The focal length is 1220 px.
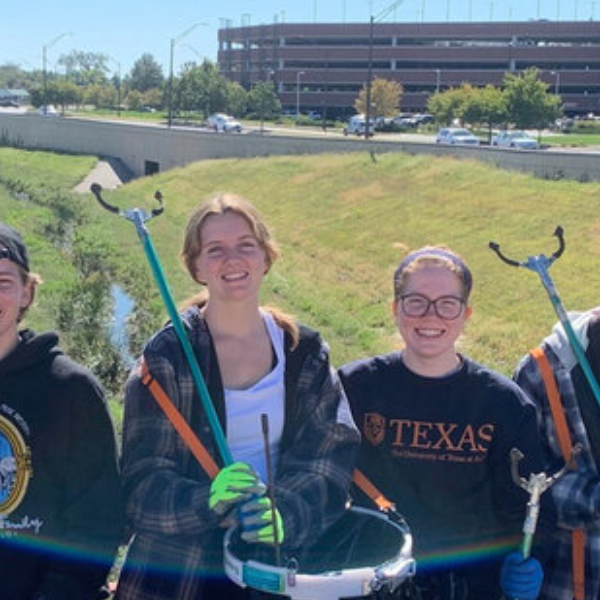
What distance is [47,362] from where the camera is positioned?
3.48 metres

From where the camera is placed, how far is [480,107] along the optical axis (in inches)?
2714

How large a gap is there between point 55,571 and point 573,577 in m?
1.50

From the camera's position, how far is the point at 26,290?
3513 millimetres

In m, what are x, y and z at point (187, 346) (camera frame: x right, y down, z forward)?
(-0.30, 0.13, 3.34)

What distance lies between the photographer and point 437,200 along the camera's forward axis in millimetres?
35860

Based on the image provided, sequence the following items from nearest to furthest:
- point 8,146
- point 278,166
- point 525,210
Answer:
point 525,210 → point 278,166 → point 8,146

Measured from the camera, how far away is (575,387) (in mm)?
3625

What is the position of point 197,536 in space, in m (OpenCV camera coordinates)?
(-0.27, 0.63, 3.21)

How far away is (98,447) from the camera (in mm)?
3464

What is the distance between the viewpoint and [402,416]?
3.56 meters

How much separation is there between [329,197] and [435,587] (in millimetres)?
38148

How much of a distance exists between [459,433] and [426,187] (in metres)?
34.5

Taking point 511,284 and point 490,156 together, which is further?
point 490,156

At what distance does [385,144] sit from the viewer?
154 ft

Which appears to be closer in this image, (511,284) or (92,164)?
(511,284)

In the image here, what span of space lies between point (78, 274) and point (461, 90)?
50.3m

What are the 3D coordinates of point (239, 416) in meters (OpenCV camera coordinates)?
(-0.17, 0.33, 3.41)

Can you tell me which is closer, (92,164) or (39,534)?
(39,534)

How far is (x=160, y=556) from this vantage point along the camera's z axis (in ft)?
10.7

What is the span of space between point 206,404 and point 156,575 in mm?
477

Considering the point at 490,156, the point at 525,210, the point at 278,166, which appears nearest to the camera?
the point at 525,210

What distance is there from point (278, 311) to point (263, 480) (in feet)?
1.92
